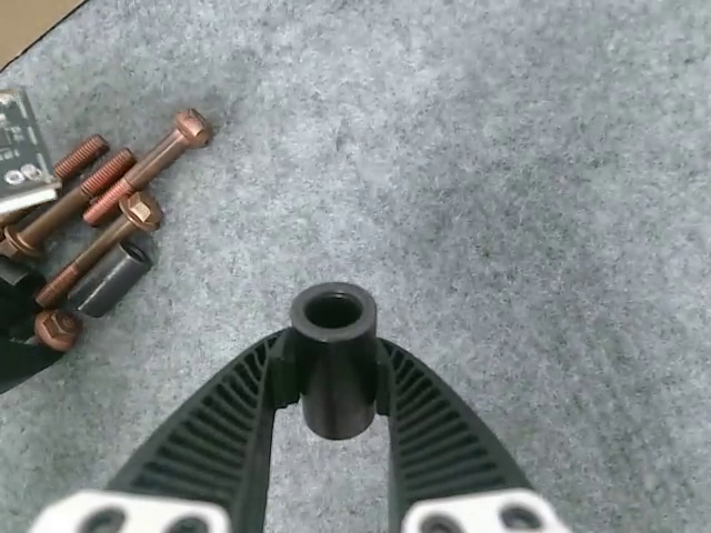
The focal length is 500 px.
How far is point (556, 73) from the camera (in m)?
0.214
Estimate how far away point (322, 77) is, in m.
0.234
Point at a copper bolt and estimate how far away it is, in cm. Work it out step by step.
Position in the image: (191, 132)
Edge pixels: (94, 226), (202, 118)
Apparent span = √((202 − 94)² + (226 − 118)²) = 153 px
Real span ≈ 7.5 cm
Depth = focal length × real span / apparent span = 500 × 7.5 / 153 = 24.5 cm
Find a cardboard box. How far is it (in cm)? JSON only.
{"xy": [26, 19], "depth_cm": 25.3}
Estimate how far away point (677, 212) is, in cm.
19.8
